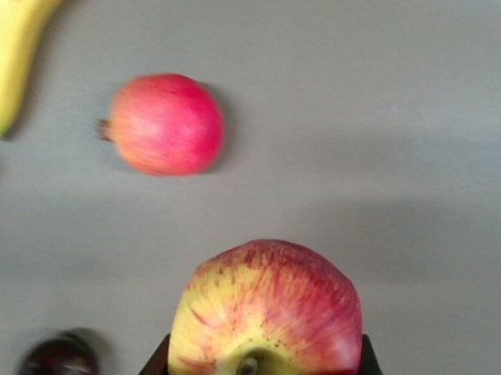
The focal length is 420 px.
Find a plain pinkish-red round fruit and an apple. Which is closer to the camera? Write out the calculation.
Plain pinkish-red round fruit: at (166, 126), depth: about 26.9 cm
Apple: at (263, 356), depth: about 12.5 cm
Compare the depths: 12.5 < 26.9
Closer to the camera: apple
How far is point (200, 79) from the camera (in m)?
0.333
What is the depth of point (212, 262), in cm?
13.8
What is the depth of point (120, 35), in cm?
32.5
